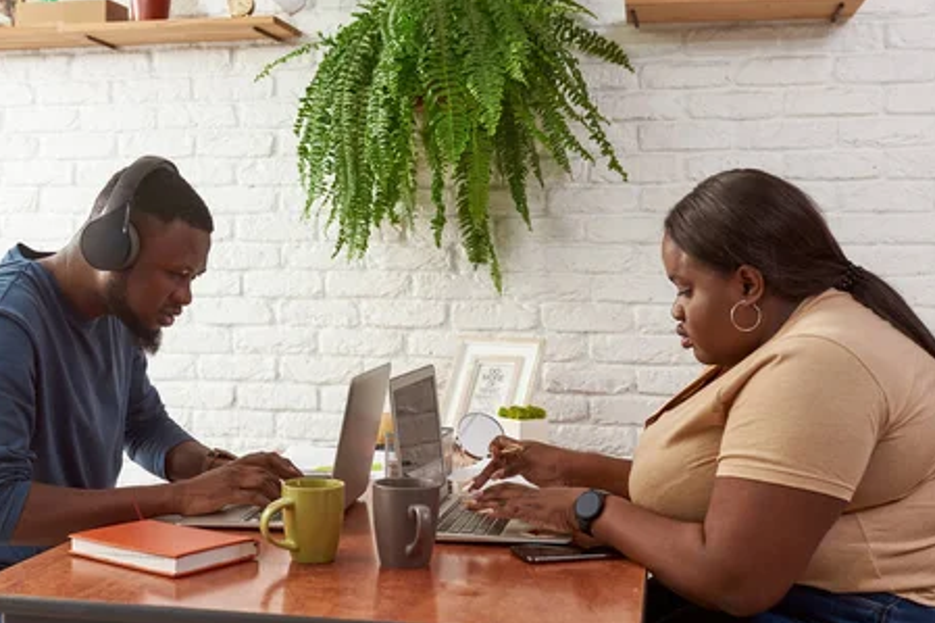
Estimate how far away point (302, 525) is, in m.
1.45
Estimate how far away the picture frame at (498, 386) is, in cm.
278.1
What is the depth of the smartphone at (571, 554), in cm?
150.3
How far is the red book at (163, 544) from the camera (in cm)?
144.0
